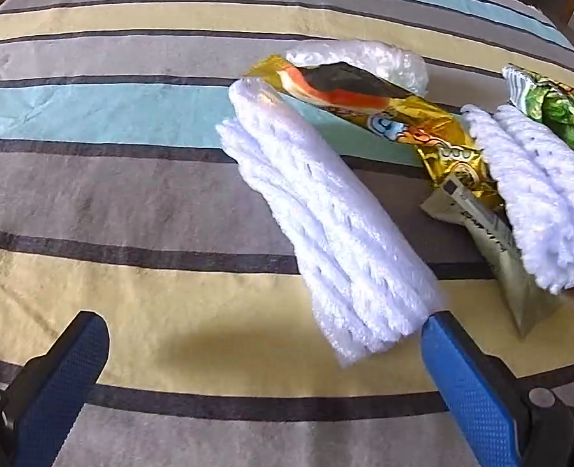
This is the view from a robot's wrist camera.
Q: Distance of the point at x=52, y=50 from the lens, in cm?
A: 19.8 centimetres or so.
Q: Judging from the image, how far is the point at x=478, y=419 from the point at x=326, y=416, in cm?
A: I get 5.4 centimetres.
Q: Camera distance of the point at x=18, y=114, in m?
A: About 0.166 metres from the camera.
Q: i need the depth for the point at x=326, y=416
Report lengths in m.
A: Approximately 0.117 metres.
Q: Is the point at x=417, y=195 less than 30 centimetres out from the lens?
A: yes
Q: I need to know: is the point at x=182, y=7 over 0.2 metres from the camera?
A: yes
